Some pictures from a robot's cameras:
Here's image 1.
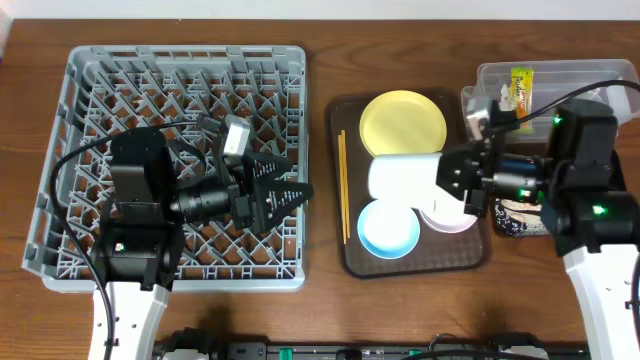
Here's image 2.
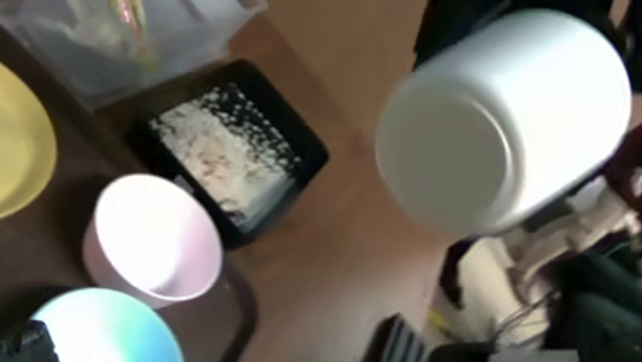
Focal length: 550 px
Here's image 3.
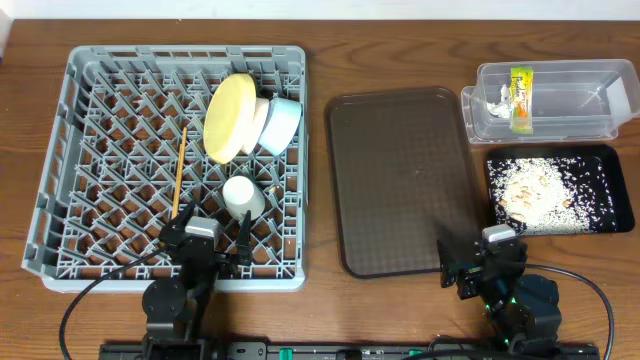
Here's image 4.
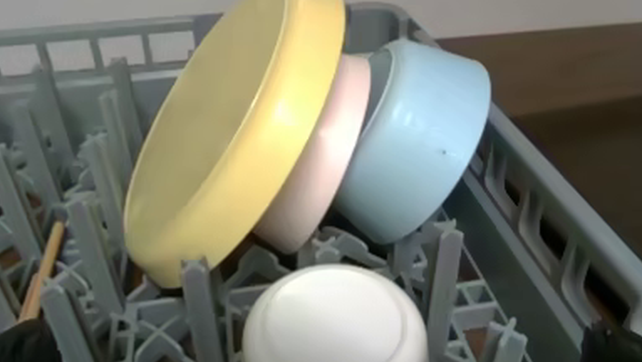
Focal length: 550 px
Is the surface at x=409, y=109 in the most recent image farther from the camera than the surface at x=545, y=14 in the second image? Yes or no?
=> Yes.
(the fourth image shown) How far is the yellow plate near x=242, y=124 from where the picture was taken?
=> 0.220 m.
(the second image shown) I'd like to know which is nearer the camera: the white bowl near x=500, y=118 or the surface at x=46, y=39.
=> The white bowl near x=500, y=118.
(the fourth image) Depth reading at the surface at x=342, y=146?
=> 0.252 m.
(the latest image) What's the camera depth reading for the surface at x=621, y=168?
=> 0.413 m.
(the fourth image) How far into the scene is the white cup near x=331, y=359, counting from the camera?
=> 0.160 m.
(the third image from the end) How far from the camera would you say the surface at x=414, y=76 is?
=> 0.185 m.
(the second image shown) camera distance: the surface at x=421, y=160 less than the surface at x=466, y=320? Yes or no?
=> Yes.
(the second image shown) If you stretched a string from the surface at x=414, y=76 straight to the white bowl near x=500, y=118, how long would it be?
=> 0.035 m.
